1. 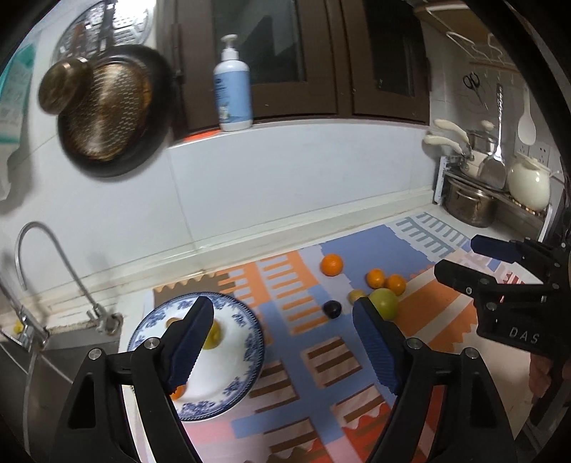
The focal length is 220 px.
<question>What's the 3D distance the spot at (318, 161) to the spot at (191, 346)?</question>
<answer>approx 40.7 centimeters</answer>
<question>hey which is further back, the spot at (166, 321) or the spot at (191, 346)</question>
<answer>I'd go with the spot at (166, 321).</answer>
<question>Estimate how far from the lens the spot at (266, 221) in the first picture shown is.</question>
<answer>Depth: 43.8 centimeters.</answer>
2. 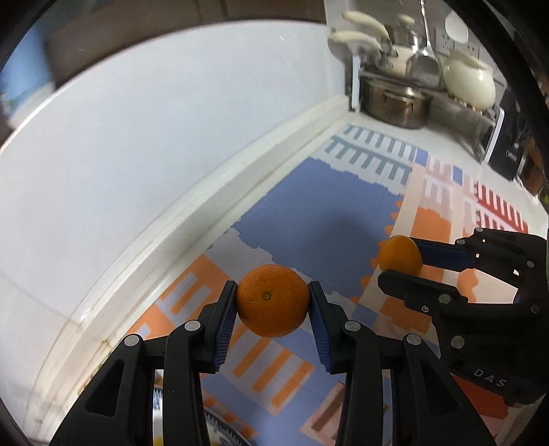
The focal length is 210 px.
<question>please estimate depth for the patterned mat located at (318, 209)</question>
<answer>That's 27.6 centimeters.</answer>
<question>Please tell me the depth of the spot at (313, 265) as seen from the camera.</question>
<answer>It's 22.9 centimeters away.</answer>
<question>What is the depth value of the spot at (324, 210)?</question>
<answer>Roughly 27.4 centimeters from the viewpoint.</answer>
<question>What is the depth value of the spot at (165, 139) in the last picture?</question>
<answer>It's about 18.5 centimeters away.</answer>
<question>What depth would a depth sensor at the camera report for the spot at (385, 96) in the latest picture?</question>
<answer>It's about 36.8 centimeters away.</answer>
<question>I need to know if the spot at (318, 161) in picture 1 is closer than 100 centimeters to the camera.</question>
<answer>Yes</answer>
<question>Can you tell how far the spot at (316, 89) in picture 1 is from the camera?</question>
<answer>The camera is 39.3 centimeters from the spot at (316, 89) in picture 1.</answer>
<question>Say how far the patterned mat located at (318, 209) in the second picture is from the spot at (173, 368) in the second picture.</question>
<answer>Roughly 25.4 centimeters.</answer>
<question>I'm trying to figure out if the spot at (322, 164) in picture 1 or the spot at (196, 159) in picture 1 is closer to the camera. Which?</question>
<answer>The nearer one is the spot at (196, 159) in picture 1.</answer>
